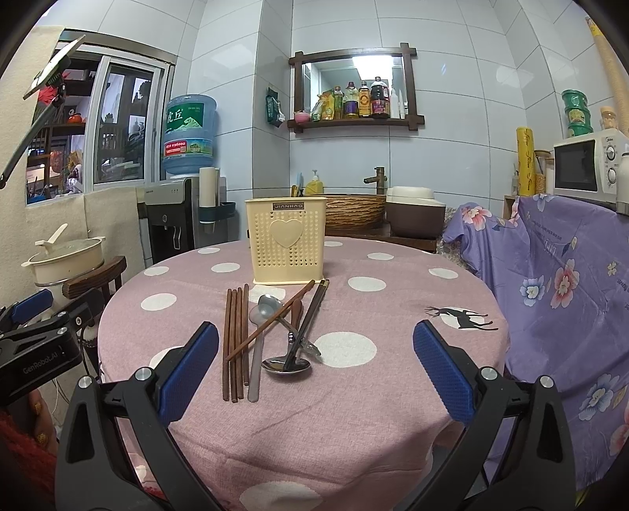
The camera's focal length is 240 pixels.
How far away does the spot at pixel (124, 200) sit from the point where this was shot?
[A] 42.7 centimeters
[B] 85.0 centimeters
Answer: B
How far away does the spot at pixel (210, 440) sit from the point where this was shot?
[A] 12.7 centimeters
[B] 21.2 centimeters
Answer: A
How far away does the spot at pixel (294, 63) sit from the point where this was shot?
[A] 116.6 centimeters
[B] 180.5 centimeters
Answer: A
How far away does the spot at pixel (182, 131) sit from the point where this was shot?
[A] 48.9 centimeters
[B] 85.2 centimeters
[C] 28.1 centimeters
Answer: B
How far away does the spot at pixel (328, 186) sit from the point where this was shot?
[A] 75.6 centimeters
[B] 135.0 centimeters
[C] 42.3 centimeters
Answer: B
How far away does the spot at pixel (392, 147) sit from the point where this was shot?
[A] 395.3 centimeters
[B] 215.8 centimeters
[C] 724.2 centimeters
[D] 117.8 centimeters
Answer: D
